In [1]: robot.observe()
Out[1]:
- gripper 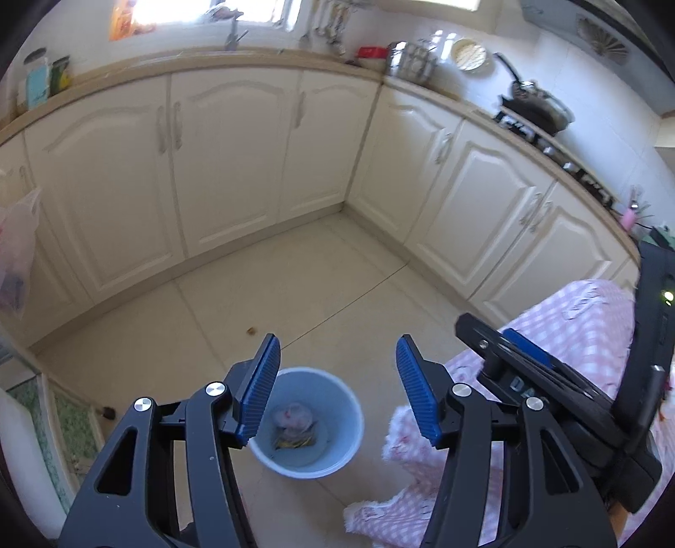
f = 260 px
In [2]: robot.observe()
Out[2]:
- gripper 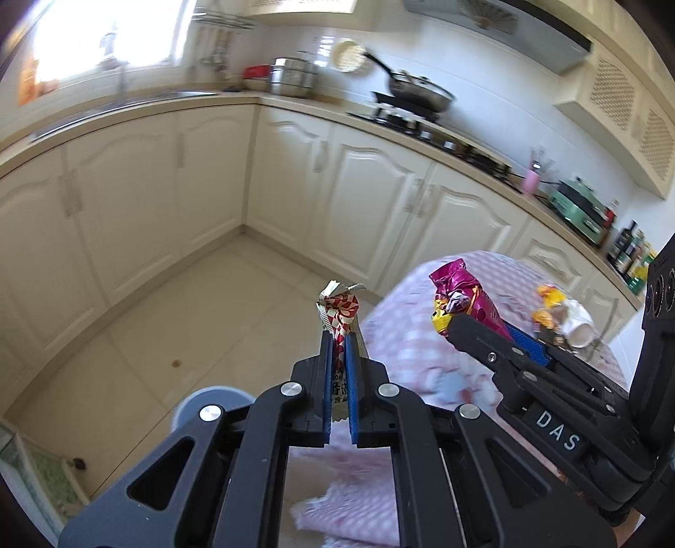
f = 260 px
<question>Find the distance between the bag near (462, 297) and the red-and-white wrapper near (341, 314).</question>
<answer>Approximately 3.0 inches.</answer>
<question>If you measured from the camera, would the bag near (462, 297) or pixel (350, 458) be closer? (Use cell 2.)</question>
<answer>The bag near (462, 297).</answer>
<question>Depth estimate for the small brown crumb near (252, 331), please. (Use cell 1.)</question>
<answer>Approximately 33.6 inches.</answer>
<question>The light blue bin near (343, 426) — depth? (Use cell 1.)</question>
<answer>Approximately 21.8 inches.</answer>
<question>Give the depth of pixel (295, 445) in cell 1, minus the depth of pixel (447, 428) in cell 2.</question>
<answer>20.9 inches.</answer>
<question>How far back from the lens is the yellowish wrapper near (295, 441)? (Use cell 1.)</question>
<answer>Approximately 23.7 inches.</answer>
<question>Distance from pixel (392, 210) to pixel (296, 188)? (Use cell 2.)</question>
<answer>Approximately 18.0 inches.</answer>
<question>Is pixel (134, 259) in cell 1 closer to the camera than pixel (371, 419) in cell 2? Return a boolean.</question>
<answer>False</answer>
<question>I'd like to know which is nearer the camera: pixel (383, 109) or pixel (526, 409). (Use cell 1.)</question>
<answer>Pixel (526, 409).</answer>
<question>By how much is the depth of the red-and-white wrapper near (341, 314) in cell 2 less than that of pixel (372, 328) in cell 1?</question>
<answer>33.6 inches.</answer>
